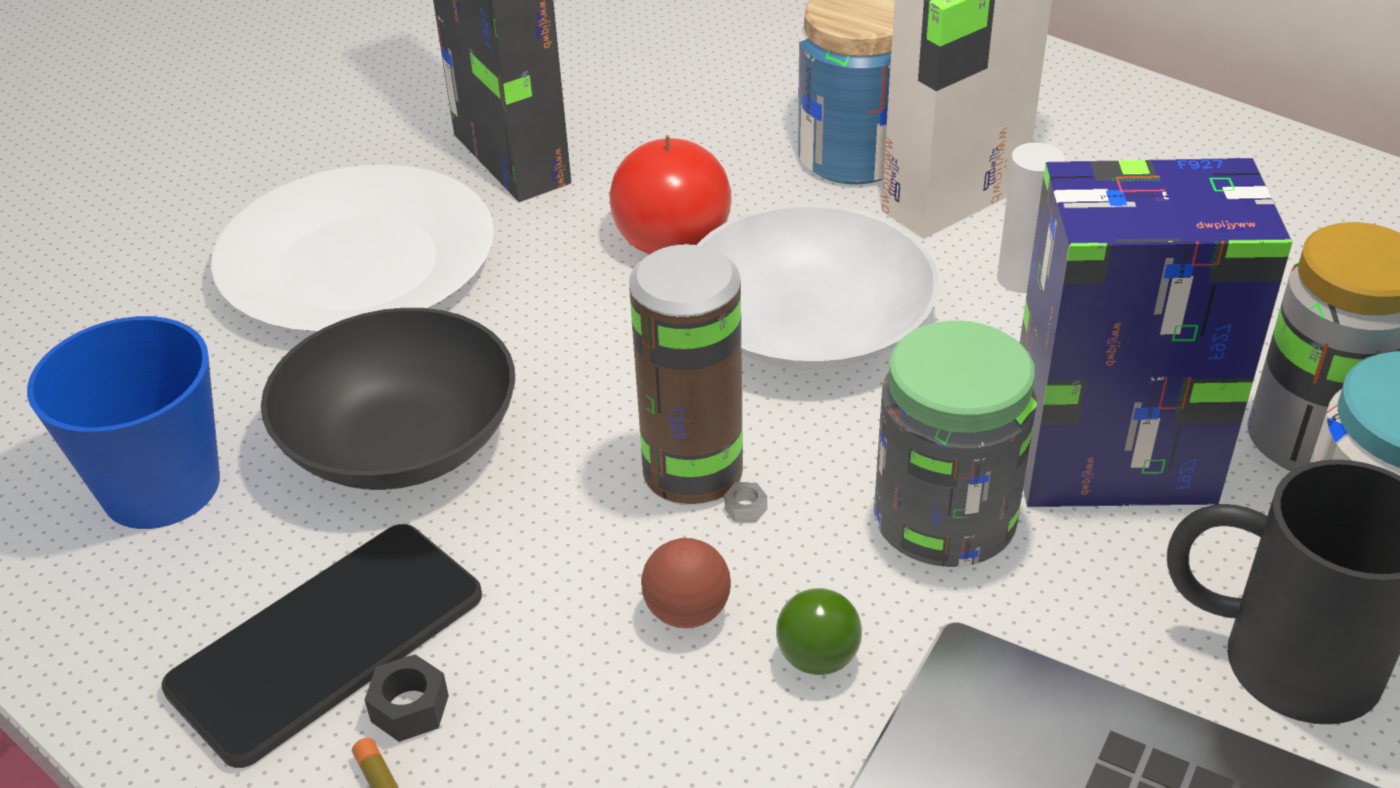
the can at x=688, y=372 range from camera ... 733 mm
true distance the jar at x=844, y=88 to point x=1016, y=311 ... 179 mm
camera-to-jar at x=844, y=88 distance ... 961 mm
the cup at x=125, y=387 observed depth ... 814 mm
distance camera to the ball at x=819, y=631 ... 689 mm
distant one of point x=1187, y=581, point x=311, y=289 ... point x=311, y=289
